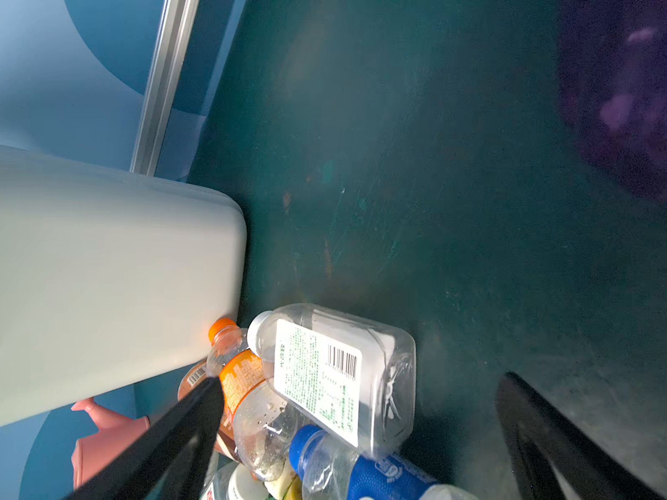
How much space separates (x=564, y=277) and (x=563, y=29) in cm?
11.5

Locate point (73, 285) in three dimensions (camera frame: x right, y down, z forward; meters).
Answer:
(-0.209, 0.026, 0.243)

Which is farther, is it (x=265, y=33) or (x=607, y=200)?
(x=265, y=33)

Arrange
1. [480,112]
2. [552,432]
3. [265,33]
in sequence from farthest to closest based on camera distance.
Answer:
[265,33]
[480,112]
[552,432]

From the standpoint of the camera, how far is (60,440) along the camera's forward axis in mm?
740

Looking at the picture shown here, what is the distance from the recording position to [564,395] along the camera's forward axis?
0.129 m

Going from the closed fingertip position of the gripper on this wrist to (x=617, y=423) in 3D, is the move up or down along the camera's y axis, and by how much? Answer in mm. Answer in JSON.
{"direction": "down", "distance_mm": 25}

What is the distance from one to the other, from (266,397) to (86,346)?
0.531 feet

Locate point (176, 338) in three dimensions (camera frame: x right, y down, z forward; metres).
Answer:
(-0.164, 0.086, 0.314)

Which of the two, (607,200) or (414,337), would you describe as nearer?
(607,200)

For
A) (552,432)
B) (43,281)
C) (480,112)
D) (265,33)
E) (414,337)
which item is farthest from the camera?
(265,33)

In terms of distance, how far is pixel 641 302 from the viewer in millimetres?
109

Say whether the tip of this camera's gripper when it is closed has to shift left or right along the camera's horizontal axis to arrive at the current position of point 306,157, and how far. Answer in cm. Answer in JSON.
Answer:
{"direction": "left", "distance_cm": 3.2}

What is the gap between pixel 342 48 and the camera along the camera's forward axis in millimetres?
243

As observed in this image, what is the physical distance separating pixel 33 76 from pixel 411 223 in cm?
50.3

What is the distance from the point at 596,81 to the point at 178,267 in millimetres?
343

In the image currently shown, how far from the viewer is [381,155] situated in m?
0.209

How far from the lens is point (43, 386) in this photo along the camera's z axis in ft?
0.817

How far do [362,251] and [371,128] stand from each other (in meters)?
0.092

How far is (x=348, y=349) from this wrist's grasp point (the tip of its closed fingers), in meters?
0.082

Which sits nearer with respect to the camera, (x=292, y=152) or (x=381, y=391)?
(x=381, y=391)

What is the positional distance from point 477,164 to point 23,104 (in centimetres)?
55.4

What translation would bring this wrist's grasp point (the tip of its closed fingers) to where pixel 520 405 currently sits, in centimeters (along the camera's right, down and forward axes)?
(4.9, -0.2, -1.6)

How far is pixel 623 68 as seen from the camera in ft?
0.359

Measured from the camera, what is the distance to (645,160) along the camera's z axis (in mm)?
106

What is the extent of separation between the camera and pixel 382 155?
8.21 inches

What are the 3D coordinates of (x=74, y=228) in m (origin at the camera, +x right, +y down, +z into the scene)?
(-0.204, -0.017, 0.235)
